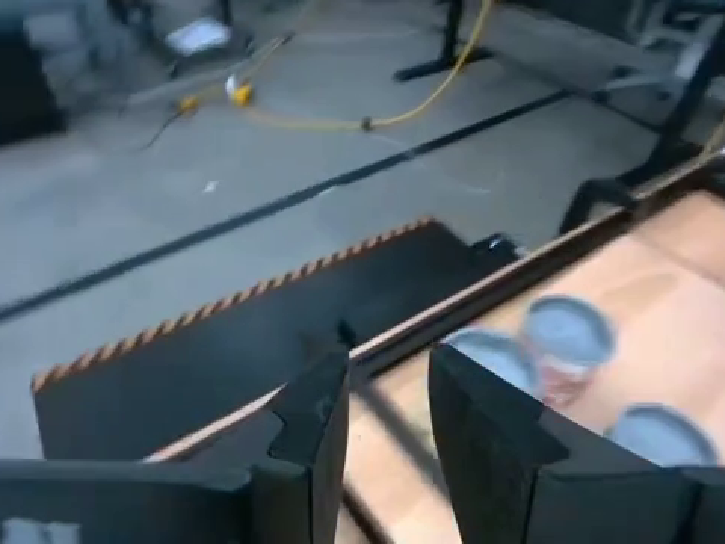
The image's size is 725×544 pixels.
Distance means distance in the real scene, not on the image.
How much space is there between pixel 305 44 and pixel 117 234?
6.176ft

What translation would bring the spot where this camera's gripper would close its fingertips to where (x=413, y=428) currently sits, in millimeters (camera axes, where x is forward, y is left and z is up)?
(247, -31, -94)

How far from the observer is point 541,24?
340.6cm

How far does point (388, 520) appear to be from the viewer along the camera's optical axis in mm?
308

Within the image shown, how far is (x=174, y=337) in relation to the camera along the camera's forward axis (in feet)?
4.243

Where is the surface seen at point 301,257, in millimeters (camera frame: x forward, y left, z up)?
(1709, 216, 50)

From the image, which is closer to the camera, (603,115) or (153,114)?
(153,114)

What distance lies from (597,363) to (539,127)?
7.737 ft

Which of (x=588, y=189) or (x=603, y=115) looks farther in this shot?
(x=603, y=115)

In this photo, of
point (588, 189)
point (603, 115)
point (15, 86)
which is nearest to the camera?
point (588, 189)

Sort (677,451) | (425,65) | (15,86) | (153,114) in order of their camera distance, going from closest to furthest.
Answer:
(677,451), (15,86), (153,114), (425,65)

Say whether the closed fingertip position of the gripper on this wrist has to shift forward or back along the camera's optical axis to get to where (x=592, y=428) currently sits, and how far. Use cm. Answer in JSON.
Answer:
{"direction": "forward", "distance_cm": 25.6}

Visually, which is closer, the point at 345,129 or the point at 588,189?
the point at 588,189

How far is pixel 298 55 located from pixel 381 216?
5.067 feet

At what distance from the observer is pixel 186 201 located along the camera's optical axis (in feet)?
6.172

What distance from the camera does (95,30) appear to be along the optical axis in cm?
254.8

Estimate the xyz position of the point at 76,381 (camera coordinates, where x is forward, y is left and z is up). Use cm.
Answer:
(118.7, 72.0, -27.5)

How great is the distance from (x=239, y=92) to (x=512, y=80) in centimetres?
150.9

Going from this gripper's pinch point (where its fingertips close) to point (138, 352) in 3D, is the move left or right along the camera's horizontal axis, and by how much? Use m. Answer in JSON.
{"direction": "left", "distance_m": 0.595}

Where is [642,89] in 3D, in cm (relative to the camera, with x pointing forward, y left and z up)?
(276.1, -154.6, 100.6)

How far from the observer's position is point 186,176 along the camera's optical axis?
6.568ft

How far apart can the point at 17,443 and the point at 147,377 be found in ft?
1.183

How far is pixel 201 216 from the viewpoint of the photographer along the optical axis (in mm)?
1828

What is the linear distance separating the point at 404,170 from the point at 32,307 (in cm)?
147.7

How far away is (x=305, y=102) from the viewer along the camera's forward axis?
2.497 metres

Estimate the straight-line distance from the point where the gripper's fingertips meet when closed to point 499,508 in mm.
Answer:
44

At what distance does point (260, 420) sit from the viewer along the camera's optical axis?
0.069m
